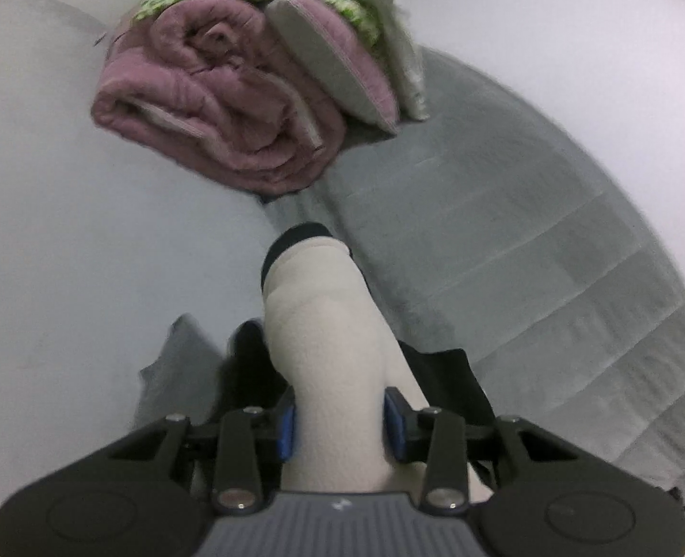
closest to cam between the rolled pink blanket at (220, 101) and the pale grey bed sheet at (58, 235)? The pale grey bed sheet.
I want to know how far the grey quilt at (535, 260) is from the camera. 576 mm.
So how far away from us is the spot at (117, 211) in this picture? 377 mm.
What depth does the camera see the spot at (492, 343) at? 540 mm.
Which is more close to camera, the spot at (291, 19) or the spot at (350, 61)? The spot at (291, 19).
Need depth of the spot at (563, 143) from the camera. 646 mm.
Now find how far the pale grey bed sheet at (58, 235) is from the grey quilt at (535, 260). 703 mm.
